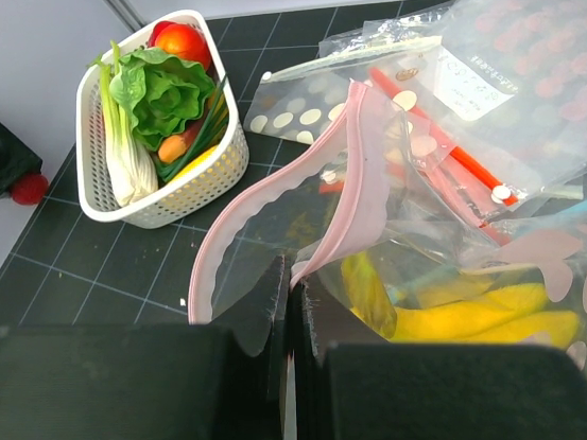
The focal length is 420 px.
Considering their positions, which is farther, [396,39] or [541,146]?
[396,39]

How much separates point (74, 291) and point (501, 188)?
0.561 metres

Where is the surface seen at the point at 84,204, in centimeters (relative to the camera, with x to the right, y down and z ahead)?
(-26.5, -2.0, 52.7)

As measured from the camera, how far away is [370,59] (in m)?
0.546

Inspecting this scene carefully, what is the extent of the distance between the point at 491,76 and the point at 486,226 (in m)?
0.197

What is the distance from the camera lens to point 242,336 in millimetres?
77

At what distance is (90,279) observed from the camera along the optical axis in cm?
58.8

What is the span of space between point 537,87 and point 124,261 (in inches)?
21.84

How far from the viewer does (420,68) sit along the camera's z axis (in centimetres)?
48.9

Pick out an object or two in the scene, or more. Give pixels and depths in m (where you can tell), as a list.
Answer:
- worktop (74, 278): 0.601 m
- banana (488, 320)
- zip-top bag (425, 251)
- basket (191, 177): 0.476 m
- lettuce (165, 92): 0.497 m

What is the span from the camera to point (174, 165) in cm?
53.0

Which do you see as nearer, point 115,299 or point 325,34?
point 115,299

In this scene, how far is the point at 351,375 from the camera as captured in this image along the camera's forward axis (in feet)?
0.105

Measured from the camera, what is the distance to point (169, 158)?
527mm

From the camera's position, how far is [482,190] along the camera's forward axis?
405 mm

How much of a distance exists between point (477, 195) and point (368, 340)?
14.64 inches

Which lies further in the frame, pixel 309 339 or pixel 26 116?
pixel 26 116

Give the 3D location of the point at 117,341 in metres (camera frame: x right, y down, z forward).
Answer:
(-0.014, 0.010, 0.034)
